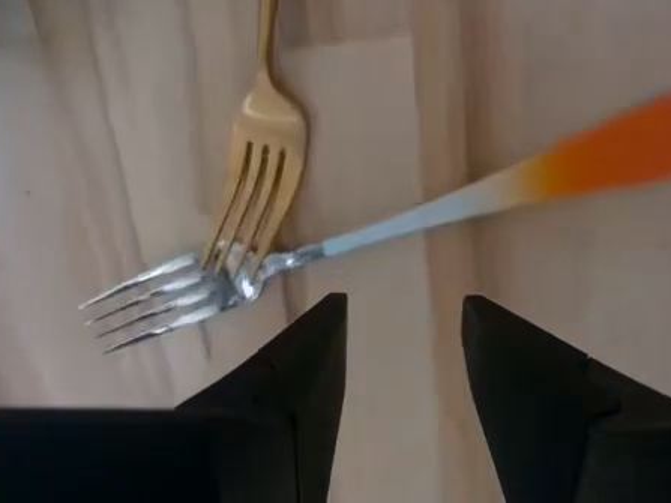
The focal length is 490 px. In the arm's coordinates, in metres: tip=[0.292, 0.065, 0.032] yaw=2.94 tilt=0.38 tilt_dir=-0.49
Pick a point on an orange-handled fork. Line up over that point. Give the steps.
Orange-handled fork: at (410, 219)
Going straight down, the gripper lands at: (452, 269)
Gap right in the image ≈ -0.012 m
Gap up in the image ≈ 0.015 m
Image right, in the arm's axes = (cos(yaw), sin(yaw)) = (cos(2.94), sin(2.94)) = (-0.980, 0.200)
Image up, in the arm's axes = (-sin(yaw), cos(yaw)) = (-0.200, -0.980)
Move = gap right × image right + gap up × image up = -0.012 × (-0.980, 0.200) + 0.015 × (-0.200, -0.980) = (0.009, -0.017) m
Goal = tip + move = (0.292, 0.065) + (0.009, -0.017) = (0.301, 0.048) m
Length of the move = √(0.009² + (-0.017)²) = 0.019 m
Lined up to begin with (within 0.02 m)? 0.019 < 0.02, so yes
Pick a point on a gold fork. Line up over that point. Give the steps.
Gold fork: at (261, 128)
Going straight down, the gripper lands at: (452, 269)
Gap right in the image ≈ -0.060 m
Gap up in the image ≈ 0.042 m
Image right, in the arm's axes = (cos(yaw), sin(yaw)) = (cos(2.94), sin(2.94)) = (-0.980, 0.200)
Image up, in the arm's axes = (-sin(yaw), cos(yaw)) = (-0.200, -0.980)
Move = gap right × image right + gap up × image up = -0.060 × (-0.980, 0.200) + 0.042 × (-0.200, -0.980) = (0.050, -0.053) m
Goal = tip + move = (0.292, 0.065) + (0.050, -0.053) = (0.342, 0.012) m
Length of the move = √(0.050² + (-0.053)²) = 0.073 m
Lined up to begin with (within 0.02 m)? 0.073 ≥ 0.02, so no
